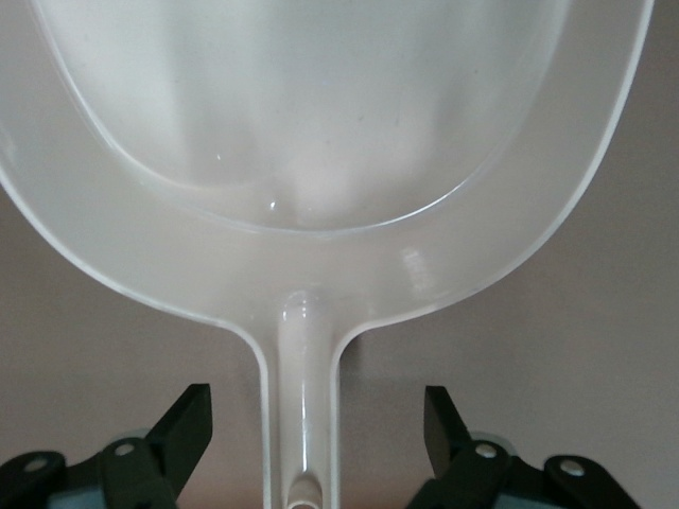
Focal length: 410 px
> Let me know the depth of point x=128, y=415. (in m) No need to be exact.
0.25 m
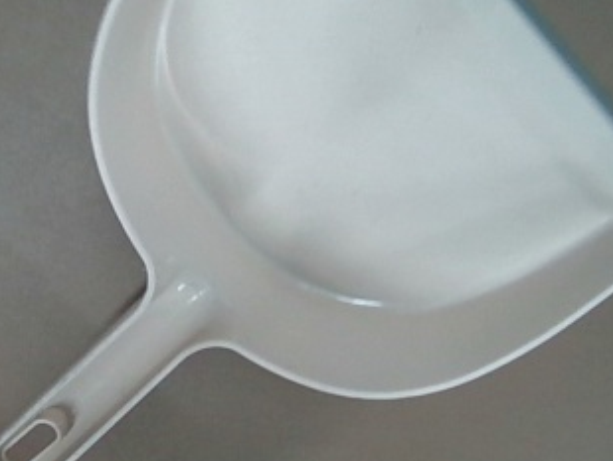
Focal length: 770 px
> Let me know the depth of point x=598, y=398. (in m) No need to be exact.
0.38 m
